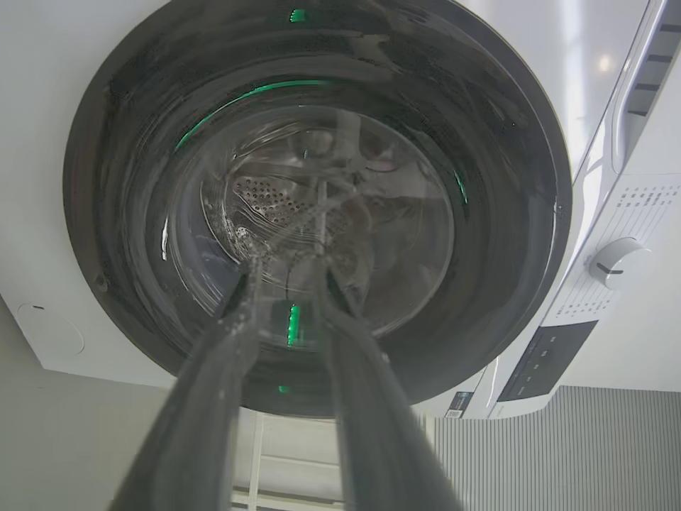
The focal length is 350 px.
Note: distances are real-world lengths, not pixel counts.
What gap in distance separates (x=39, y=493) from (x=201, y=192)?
0.700 meters

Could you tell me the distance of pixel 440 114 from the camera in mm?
301

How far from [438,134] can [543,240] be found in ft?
0.458

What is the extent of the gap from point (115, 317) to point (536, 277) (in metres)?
0.465

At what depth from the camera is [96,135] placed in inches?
11.58

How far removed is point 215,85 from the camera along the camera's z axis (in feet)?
0.931

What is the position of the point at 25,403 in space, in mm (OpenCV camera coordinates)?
(-558, 267, 544)

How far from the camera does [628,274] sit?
1.360 ft

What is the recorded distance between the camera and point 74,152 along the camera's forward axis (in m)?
0.301

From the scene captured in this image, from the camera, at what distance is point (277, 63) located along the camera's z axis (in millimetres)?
276

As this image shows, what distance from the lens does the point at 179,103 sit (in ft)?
0.950

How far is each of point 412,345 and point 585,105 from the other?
291mm

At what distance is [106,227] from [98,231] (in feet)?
0.033

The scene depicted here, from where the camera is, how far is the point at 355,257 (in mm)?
446

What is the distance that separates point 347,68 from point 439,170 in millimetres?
124

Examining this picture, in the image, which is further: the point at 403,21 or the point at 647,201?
the point at 647,201

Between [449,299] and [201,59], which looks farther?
[449,299]

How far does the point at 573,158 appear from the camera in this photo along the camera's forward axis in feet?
1.129

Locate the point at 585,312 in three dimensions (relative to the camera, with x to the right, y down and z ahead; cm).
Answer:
(30.0, 7.0, 46.5)

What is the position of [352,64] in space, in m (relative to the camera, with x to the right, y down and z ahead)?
(0.010, -0.155, 0.279)
